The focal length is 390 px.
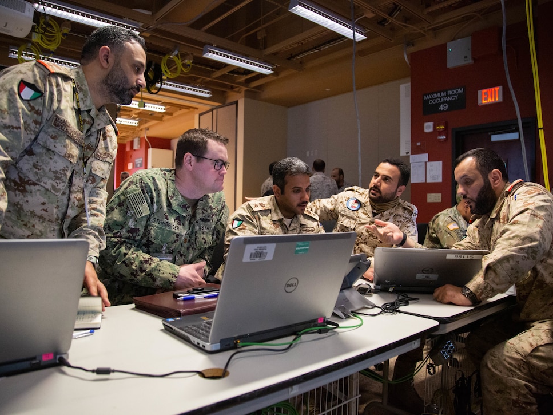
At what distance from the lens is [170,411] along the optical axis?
688 mm

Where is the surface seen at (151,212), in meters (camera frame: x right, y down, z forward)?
(-0.57, 0.02, 1.79)

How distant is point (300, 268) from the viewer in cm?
101

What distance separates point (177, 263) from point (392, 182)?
1.50m

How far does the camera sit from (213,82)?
7886mm

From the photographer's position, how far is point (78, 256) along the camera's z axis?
2.54 ft

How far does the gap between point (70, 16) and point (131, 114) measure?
627 cm

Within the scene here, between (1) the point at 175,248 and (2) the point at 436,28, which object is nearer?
(1) the point at 175,248

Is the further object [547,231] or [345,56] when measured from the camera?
[345,56]

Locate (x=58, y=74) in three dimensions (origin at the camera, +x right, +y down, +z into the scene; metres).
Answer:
(-0.75, -0.46, 1.34)

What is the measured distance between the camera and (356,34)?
15.9 ft

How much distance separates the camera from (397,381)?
182cm

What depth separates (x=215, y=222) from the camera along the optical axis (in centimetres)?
204

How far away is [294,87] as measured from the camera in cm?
710

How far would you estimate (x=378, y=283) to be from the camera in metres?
1.77

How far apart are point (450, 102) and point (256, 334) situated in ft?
14.9

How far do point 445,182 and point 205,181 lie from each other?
373 centimetres

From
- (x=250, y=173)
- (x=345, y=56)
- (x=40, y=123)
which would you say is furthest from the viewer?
(x=250, y=173)

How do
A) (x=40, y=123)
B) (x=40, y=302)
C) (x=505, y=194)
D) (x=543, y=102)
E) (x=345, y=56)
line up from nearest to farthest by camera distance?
(x=40, y=302)
(x=40, y=123)
(x=505, y=194)
(x=543, y=102)
(x=345, y=56)

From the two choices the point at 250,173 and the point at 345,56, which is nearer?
the point at 345,56

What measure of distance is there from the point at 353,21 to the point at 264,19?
2833mm

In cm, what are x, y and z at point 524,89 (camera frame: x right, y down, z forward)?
(259, -123, 412)

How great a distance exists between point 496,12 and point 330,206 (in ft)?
11.1
